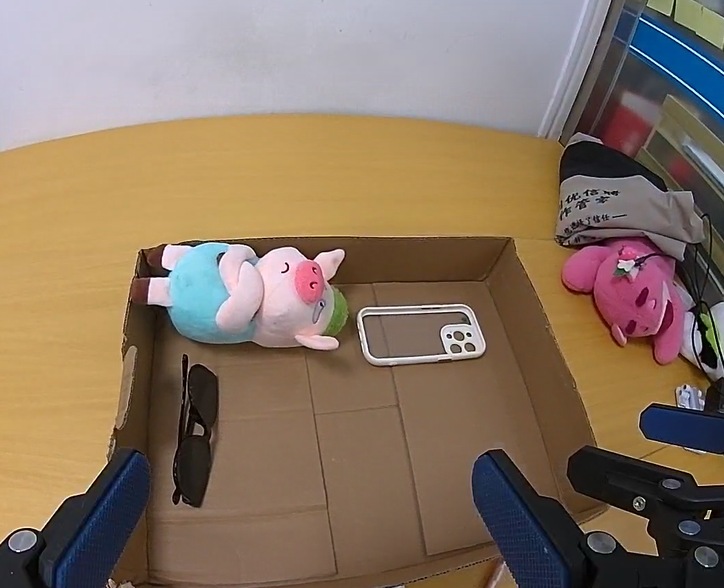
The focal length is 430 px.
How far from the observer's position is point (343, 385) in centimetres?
43.2

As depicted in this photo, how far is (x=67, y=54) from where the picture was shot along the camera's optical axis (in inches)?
21.89

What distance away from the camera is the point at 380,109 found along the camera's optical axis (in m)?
0.85

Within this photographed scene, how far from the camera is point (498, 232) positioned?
66.5 cm

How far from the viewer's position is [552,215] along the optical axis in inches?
29.18

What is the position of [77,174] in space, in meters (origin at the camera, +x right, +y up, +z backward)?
(-0.495, 0.227, -0.607)

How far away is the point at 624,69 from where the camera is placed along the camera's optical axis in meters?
0.79

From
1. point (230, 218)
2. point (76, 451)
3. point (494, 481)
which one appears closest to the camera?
point (494, 481)

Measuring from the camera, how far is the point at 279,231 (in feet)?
1.88

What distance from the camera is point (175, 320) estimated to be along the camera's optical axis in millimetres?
378

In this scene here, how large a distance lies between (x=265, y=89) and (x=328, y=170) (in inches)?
9.84

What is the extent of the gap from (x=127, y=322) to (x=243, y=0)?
0.61 metres

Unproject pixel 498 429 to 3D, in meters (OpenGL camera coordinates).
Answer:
(0.152, -0.144, -0.429)

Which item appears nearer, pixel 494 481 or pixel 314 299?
pixel 494 481

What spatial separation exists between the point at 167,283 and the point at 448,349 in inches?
12.38

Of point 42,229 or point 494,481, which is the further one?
point 42,229

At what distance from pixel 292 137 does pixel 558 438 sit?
66.0 centimetres

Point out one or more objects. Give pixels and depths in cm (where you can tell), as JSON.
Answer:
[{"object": "pink pig plush", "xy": [249, 297], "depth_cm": 37.0}, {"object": "white phone case", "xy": [421, 335], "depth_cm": 49.1}, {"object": "shallow brown cardboard box", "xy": [538, 297]}]
